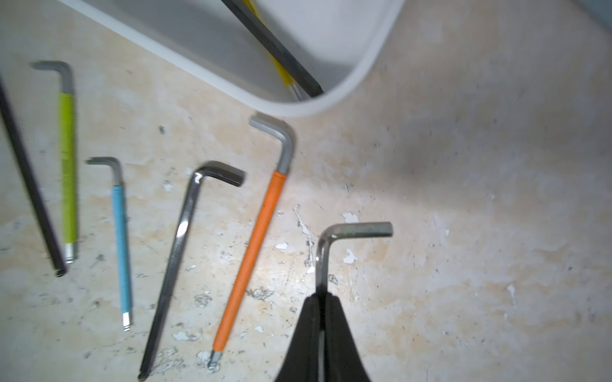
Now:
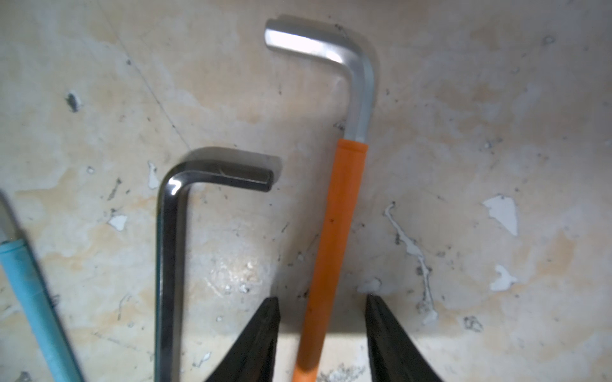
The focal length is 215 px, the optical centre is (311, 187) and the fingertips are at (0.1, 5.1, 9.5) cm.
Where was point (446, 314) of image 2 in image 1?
[319, 270]
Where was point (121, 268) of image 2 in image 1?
[163, 210]
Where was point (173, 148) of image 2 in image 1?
[201, 158]
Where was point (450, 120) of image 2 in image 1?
[329, 171]
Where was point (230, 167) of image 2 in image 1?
[224, 172]
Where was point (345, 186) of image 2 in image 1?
[272, 191]
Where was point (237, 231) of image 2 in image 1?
[222, 203]
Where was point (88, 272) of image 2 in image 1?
[147, 208]
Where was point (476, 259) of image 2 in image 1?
[337, 243]
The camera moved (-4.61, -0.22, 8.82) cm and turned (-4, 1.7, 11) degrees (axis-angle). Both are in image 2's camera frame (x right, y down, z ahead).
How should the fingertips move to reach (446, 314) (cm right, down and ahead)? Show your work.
Same point in image 1: (319, 270)
Lens distortion: small
With the camera's turn undone = (319, 270) rotated by (4, -1.7, -11) degrees = (326, 251)
Parallax in x = 326 - 446 = -120 px
Pixels from centre = 326 - 311 = 15 px
Depth = (focal length · move right - pixels from centre · move ahead) / parallax = (215 · (-4.61) - 15 · 8.82) / (-120) = (-991.15 - 132.3) / (-120) = -1123.45 / (-120) = 9.4 cm
Right of the camera ≈ 5.8 cm
Down from the camera ≈ 5.2 cm
From the fingertips = (right, down, depth) - fingertips = (5.8, 5.2, 9.4) - (0.1, 5.1, 9.5) = (5.7, 0.1, -0.1) cm
Between the fingers? no
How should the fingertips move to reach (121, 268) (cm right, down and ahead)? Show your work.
Same point in image 1: (163, 210)
Lens distortion: small
With the camera's turn undone = (163, 210) rotated by (4, -1.7, -11) degrees = (161, 224)
Parallax in y = 224 - 268 = -44 px
Pixels from centre = 224 - 187 = 37 px
Depth = (focal length · move down - pixels from centre · move ahead) / parallax = (215 · (-0.22) - 37 · 8.82) / (-44) = (-47.3 - 326.34) / (-44) = -373.64 / (-44) = 8.5 cm
Right of the camera ≈ -7.5 cm
Down from the camera ≈ 3.0 cm
From the fingertips = (right, down, depth) - fingertips = (-7.5, 3.0, 8.5) - (0.1, 5.1, 9.5) = (-7.6, -2.1, -1.0) cm
Between the fingers? no
